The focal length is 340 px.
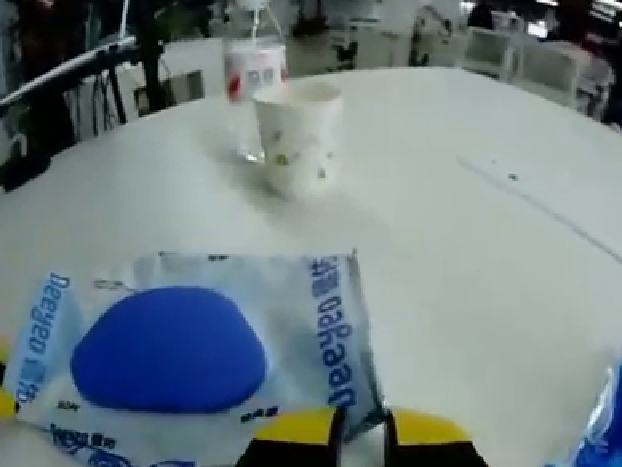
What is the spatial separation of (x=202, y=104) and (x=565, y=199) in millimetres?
555

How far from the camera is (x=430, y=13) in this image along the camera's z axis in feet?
9.033

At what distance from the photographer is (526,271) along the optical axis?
19.2 cm

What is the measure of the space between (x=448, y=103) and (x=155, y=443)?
23.20 inches

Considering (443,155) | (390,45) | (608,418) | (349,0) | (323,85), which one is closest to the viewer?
(608,418)

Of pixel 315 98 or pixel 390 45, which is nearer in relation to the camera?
pixel 315 98

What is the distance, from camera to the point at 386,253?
21.4 centimetres

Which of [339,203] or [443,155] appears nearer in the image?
[339,203]

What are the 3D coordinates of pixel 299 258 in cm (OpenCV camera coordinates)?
(-0.6, 1.4, 19.6)

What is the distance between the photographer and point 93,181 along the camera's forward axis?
33.9 centimetres

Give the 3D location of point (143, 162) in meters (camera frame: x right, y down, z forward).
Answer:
(-0.201, -0.086, 0.361)

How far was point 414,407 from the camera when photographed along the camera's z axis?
0.131m

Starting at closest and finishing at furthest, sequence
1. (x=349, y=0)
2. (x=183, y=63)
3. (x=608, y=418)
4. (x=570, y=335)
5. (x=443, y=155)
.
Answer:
(x=608, y=418) → (x=570, y=335) → (x=443, y=155) → (x=183, y=63) → (x=349, y=0)

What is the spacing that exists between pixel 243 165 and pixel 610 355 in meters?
0.341

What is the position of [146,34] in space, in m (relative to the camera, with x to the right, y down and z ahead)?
(-0.352, -0.411, 0.549)

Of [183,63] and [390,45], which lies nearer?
[183,63]

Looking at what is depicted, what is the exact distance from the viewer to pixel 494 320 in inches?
6.45

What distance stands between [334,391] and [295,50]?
4811 mm

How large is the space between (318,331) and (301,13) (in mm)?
5288

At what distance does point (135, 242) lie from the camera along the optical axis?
0.238 meters

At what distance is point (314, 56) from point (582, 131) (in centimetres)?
423.7

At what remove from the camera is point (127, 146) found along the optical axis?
418 millimetres

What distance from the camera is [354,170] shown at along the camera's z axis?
30.7cm
